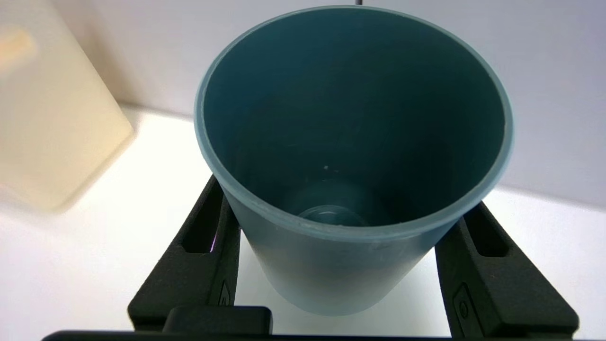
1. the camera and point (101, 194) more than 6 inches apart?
Yes.
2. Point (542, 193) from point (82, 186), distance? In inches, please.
About 13.6 inches, straight-line.
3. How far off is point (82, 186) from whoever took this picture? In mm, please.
About 246 millimeters.
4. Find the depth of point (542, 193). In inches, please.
Approximately 8.2 inches.
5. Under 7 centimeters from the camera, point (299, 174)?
No.
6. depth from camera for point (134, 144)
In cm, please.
Somewhere near 28.1 centimeters.
